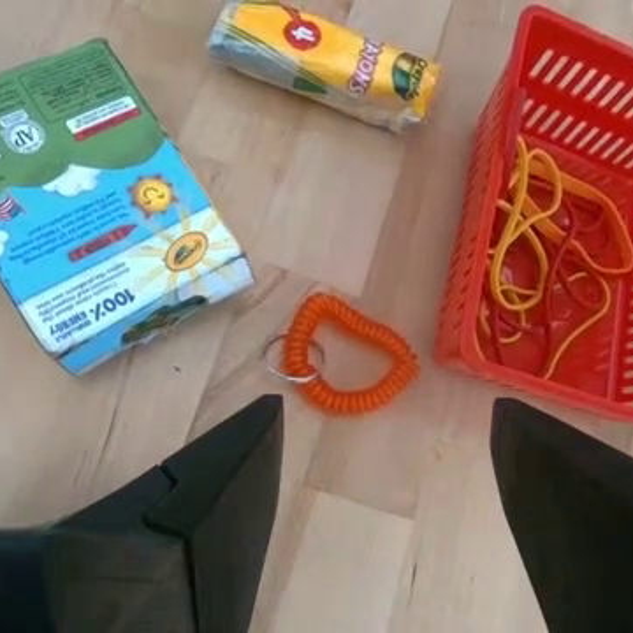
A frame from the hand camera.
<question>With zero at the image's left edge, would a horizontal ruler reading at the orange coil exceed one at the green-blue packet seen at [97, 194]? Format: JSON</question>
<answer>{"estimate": "yes"}</answer>
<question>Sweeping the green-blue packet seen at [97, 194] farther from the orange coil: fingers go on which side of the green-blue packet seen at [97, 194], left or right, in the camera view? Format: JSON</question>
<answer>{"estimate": "right"}</answer>
